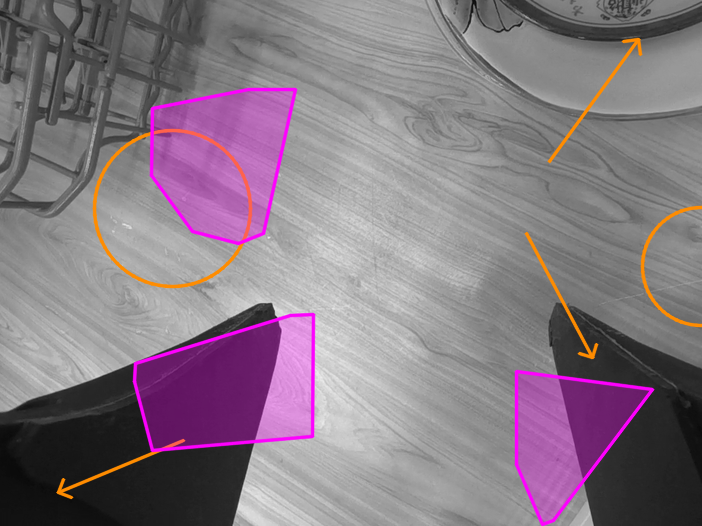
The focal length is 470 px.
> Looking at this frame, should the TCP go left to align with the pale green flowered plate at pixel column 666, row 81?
Nope.
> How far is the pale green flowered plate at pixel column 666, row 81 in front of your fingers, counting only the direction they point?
The fingertips would draw level with the pale green flowered plate at pixel column 666, row 81 after a forward move of 4.0in.
